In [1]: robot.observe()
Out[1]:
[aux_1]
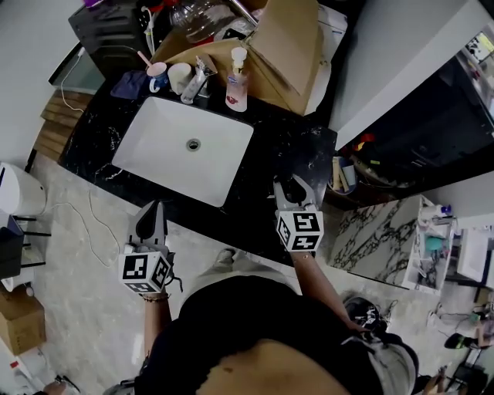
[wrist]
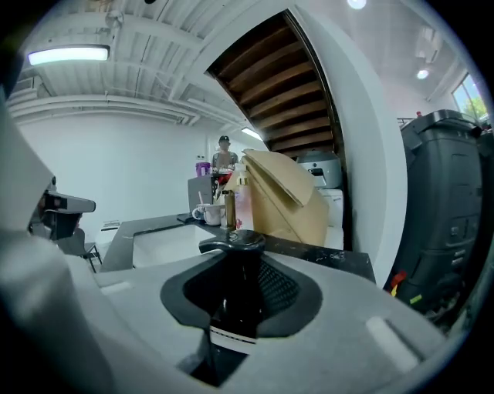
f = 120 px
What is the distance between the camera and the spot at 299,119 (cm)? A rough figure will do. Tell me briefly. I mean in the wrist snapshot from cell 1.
It's about 153 cm away.
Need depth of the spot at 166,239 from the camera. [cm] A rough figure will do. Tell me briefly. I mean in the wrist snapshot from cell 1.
Approximately 46 cm.
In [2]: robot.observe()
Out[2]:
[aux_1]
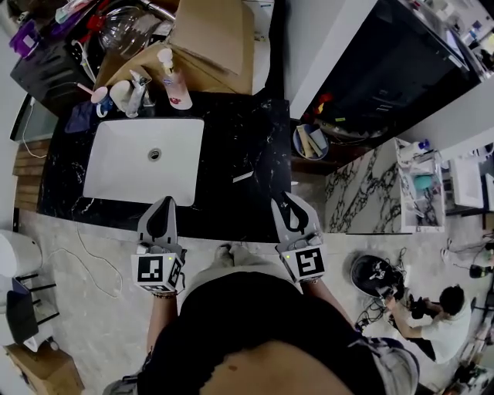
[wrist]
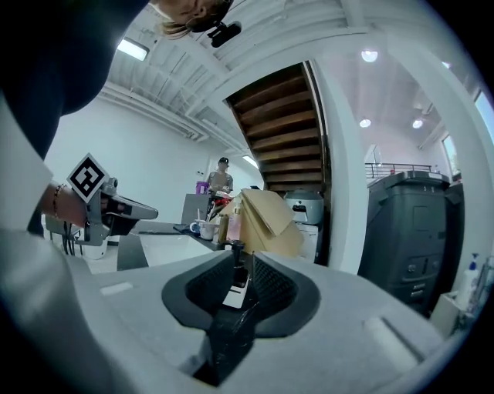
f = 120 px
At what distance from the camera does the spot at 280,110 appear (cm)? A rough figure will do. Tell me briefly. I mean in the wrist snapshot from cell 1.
Estimated at 152 cm.
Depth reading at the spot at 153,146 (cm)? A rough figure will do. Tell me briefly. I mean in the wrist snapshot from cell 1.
It's about 179 cm away.
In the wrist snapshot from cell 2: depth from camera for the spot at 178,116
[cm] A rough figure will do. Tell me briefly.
Close to 184 cm.
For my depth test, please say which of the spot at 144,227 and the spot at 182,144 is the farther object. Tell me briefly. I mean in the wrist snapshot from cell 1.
Looks like the spot at 182,144.
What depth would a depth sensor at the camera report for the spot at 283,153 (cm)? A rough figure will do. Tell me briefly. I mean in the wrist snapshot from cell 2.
182 cm.
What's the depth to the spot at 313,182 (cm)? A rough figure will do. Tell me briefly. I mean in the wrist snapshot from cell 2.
That's 195 cm.
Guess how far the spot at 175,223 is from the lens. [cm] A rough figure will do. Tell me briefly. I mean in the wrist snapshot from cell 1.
57 cm from the camera.
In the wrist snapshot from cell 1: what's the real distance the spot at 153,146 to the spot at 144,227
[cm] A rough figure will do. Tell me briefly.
214 cm
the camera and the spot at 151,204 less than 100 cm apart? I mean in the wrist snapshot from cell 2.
No.
